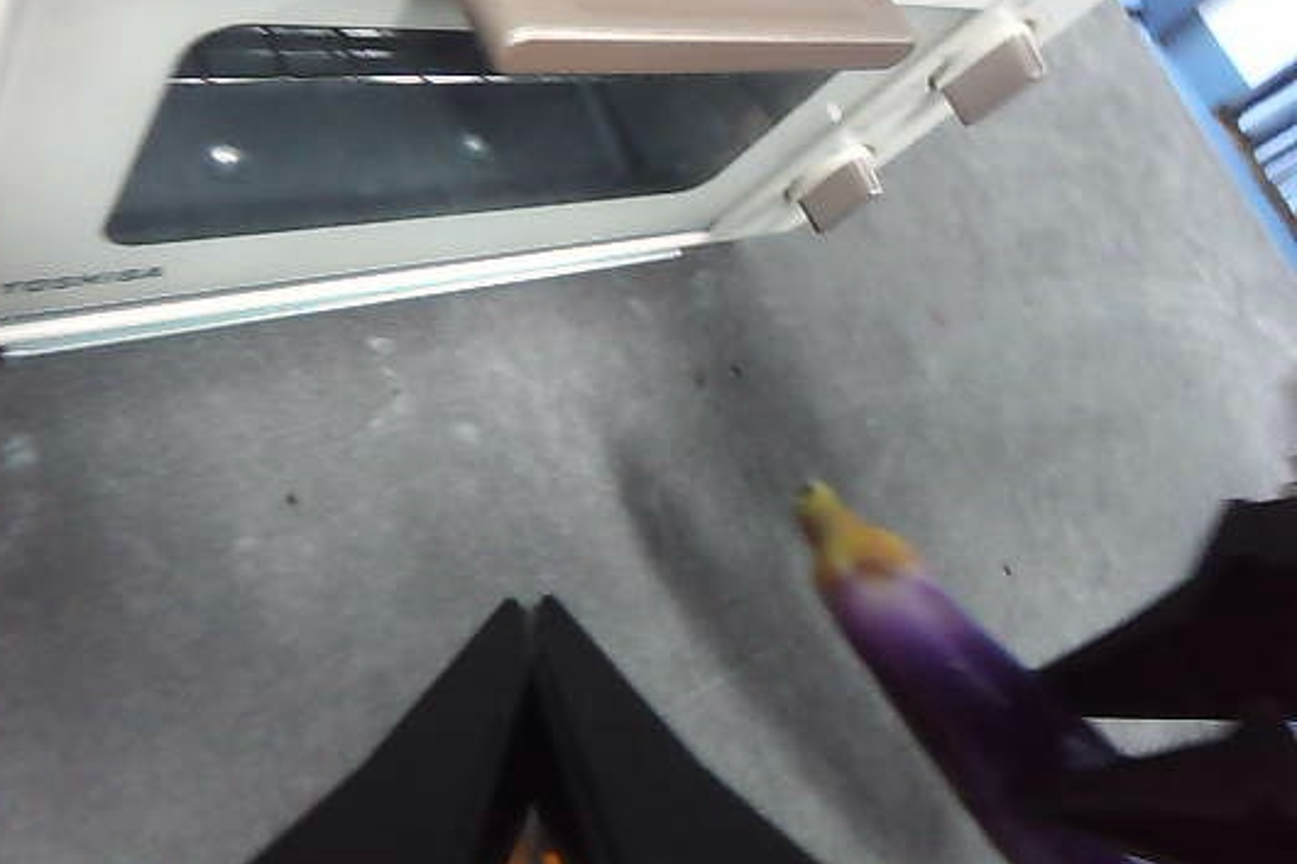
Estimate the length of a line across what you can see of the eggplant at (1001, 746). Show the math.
Actual size: about 3.5 cm
Opposite edges: (954, 789), (1055, 699)
Size in pixels = sqrt((1055 - 954)^2 + (789 - 699)^2) = 135 px
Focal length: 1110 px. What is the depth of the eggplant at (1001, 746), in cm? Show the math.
Depth = focal length * actual size / size in pixels = 1110 * 3.5 / 135 = 28.8 cm
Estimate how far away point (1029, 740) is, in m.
0.28
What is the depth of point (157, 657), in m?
0.31
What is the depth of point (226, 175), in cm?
36.8
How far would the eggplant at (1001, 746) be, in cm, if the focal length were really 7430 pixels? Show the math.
Depth = focal length * actual size / size in pixels = 7430 * 3.5 / 135 = 192.6 cm
